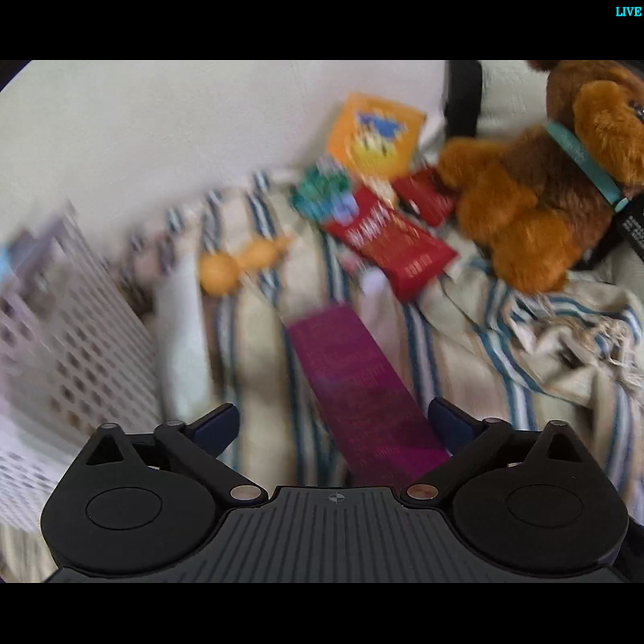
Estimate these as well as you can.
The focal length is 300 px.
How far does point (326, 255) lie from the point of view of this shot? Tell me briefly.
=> It's 25.4 cm away.
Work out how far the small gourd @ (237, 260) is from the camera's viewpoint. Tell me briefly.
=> Roughly 25.4 cm from the viewpoint.
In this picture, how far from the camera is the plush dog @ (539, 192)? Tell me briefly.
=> Around 15.5 cm.
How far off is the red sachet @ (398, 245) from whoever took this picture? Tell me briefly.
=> Depth: 21.6 cm.
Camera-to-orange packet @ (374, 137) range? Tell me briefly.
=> About 23.4 cm from the camera.
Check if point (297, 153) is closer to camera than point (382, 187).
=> no
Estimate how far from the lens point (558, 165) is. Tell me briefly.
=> It's 13.4 cm away.
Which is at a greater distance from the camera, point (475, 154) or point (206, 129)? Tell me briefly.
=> Point (206, 129), by depth.
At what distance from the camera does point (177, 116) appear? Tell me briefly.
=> It's roughly 22.0 cm from the lens.
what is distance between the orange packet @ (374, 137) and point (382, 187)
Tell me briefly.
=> They're about 5.4 cm apart.
